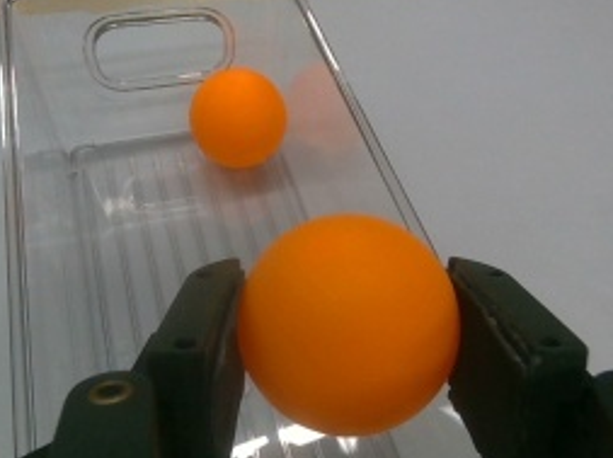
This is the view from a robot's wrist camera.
Check whether the width of the orange ball at pixel [238, 105] is under 20 millimeters. no
